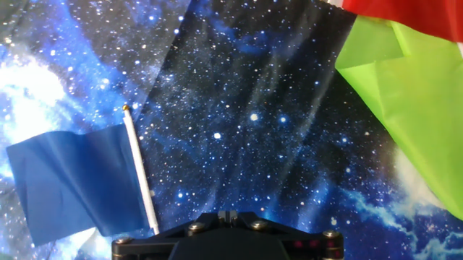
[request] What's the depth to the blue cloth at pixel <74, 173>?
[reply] 40.2 centimetres.
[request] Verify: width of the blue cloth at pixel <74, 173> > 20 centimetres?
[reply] No.
